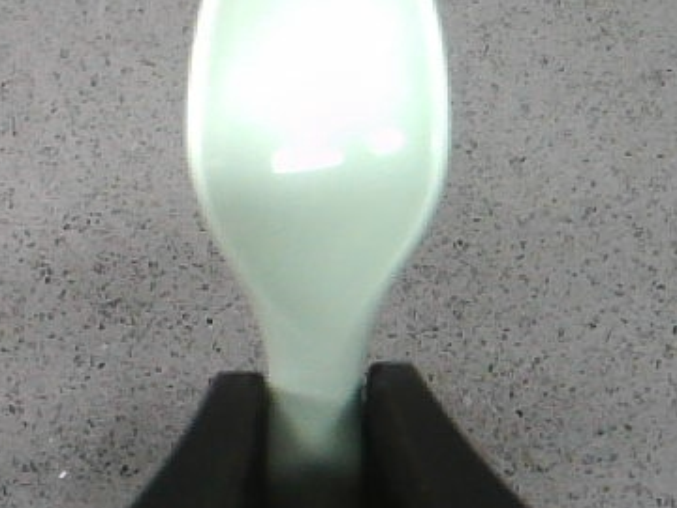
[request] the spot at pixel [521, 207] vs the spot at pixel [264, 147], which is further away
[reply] spot at pixel [521, 207]
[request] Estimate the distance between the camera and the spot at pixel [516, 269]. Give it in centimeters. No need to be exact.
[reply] 38
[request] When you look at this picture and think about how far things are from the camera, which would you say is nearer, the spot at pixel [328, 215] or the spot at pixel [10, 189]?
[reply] spot at pixel [328, 215]
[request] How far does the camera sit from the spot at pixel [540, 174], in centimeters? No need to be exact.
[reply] 39
